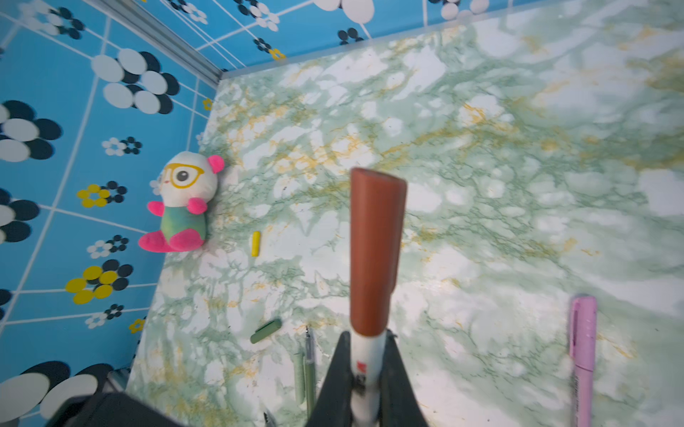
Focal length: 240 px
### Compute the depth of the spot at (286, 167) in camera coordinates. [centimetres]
43.6

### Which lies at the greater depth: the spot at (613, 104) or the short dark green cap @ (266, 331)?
short dark green cap @ (266, 331)

